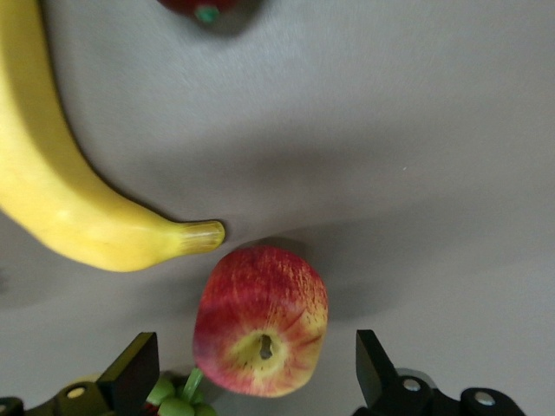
1. Measure the straight-line distance from the apple located at column 259, row 321 to the banana located at column 62, row 190.
I'd say 0.110 m.
2. need width of the apple
Somewhere near 0.060 m.
3. The banana is how far from the camera?
It's about 0.156 m away.
4. Let me know the depth of the apple.
The depth is 0.147 m.
